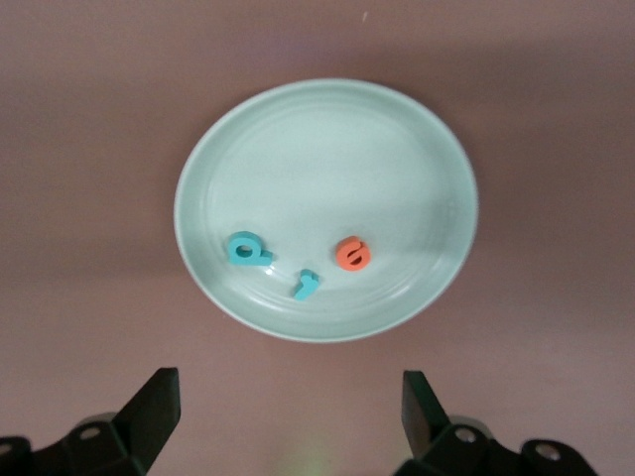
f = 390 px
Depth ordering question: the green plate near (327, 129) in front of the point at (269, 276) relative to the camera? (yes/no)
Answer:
yes
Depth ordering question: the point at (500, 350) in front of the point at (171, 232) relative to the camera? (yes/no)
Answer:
no
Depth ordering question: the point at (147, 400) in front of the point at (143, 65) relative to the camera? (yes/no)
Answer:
yes
